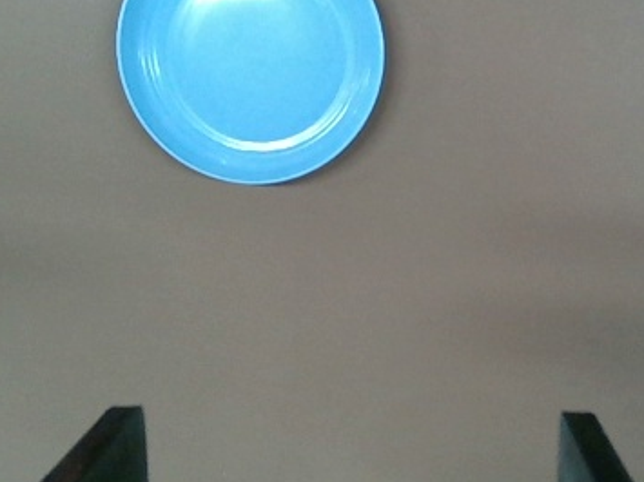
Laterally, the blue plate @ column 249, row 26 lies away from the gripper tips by 4.1 in left.
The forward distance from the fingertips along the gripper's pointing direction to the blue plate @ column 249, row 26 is 15.4 in.
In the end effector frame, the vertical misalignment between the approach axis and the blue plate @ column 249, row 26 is 5.0 in up.
